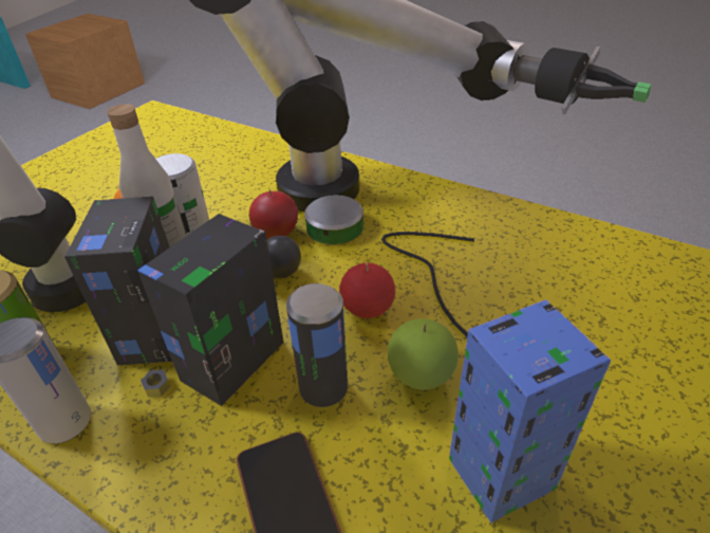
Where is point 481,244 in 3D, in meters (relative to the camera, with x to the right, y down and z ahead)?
(0.179, -0.031, 0.773)

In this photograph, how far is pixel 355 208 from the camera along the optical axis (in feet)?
2.59

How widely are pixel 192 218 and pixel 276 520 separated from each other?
43.2 centimetres

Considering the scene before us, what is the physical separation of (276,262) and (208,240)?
0.17 meters

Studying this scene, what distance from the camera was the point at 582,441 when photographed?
0.53 m

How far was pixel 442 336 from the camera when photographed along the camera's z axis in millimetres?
555

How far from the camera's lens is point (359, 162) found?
0.96 metres

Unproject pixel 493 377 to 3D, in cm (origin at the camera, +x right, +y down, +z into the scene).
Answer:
(10.0, 7.9, 39.2)

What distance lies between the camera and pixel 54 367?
50.2cm

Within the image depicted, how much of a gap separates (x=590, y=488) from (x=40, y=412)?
0.52 metres

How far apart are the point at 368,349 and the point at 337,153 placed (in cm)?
33.6

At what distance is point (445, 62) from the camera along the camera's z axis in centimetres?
89.6

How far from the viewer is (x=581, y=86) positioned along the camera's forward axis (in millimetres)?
867

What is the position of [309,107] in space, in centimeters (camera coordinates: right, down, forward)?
(-6.3, -21.7, 74.1)

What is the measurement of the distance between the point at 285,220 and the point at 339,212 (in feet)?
0.26

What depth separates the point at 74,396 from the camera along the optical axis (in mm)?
535

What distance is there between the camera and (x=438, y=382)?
21.85 inches

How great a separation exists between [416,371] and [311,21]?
1.648ft

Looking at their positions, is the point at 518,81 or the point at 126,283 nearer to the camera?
the point at 126,283
